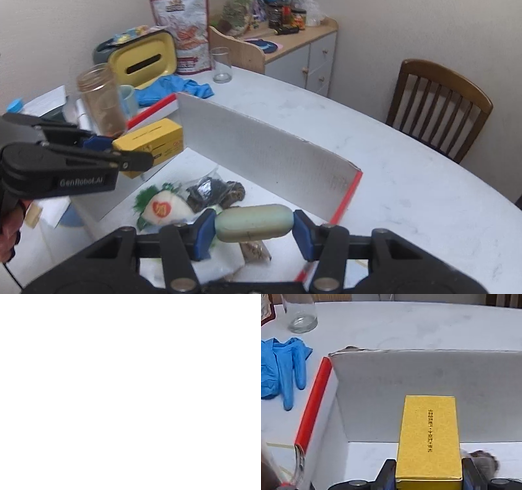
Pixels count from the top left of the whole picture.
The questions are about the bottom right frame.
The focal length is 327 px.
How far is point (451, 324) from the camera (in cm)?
50.0
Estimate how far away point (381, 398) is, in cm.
28.9
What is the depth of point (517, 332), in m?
0.487
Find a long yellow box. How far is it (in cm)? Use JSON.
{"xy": [430, 447], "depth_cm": 14.6}
